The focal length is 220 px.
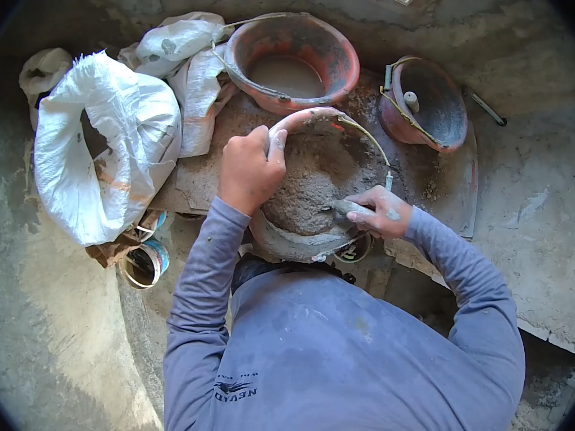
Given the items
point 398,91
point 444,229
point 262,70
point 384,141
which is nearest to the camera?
point 444,229

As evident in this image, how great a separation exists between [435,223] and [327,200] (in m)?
0.218

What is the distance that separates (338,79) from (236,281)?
0.650 meters

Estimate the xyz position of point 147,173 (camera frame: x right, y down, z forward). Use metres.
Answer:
(-0.256, -0.078, 0.341)

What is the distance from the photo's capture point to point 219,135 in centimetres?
55.2

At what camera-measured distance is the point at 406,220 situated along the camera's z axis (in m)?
0.338

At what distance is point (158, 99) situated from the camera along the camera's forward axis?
1.107 ft

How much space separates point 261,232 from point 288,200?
0.098 meters

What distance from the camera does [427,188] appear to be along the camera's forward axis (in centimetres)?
65.5

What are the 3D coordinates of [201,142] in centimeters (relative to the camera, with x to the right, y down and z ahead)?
(-20.7, -17.9, 48.9)

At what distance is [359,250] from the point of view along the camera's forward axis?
1.322 meters

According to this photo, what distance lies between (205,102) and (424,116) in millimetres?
667

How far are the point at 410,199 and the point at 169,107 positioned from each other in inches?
28.15

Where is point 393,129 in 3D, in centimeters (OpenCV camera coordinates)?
(30.6, -25.1, 55.4)

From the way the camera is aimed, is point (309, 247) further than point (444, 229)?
Yes

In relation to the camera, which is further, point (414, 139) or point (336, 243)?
point (414, 139)

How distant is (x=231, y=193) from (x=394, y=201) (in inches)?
10.49

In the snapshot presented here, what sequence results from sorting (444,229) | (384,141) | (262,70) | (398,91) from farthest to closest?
(384,141) > (262,70) > (398,91) > (444,229)

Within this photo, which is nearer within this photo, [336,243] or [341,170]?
[336,243]

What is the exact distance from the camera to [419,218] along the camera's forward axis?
1.077 ft

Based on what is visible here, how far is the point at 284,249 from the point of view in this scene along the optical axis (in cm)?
39.9

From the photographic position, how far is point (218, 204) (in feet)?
1.000

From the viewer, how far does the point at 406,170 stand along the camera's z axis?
64.0cm
